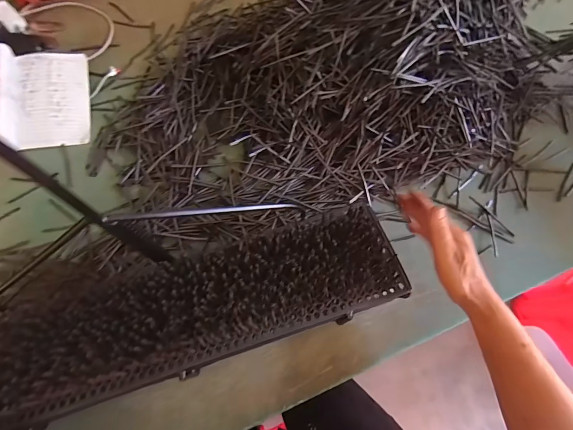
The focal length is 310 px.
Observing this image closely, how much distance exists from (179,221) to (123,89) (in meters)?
0.355

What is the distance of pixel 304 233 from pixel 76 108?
1.821ft

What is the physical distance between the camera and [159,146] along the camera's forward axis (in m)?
0.578

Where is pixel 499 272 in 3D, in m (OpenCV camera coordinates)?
(0.352, 0.096, 0.521)

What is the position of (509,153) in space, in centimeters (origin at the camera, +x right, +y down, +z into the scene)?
(41.1, -11.2, 59.2)

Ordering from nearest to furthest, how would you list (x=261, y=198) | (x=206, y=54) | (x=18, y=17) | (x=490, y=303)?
(x=490, y=303), (x=261, y=198), (x=206, y=54), (x=18, y=17)

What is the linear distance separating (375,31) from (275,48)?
0.169 metres

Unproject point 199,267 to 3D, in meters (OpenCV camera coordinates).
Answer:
(-0.110, 0.066, 0.378)

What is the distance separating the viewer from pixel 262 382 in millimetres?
427

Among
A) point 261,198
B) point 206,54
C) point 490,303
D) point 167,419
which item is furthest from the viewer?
point 206,54

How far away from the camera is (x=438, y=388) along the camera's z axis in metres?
0.988

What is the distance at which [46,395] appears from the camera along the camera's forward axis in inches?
12.55

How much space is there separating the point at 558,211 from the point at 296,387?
538mm

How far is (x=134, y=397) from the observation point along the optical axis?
0.406 metres

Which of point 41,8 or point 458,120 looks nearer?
point 458,120

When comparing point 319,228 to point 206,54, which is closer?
point 319,228

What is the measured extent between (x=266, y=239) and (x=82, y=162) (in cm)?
43.2

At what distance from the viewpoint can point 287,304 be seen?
1.269 feet

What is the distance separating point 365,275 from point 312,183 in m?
0.228

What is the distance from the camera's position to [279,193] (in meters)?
0.539

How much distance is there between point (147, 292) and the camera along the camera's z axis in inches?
14.29

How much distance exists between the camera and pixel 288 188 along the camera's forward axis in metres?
0.548

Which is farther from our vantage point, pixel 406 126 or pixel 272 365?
pixel 406 126
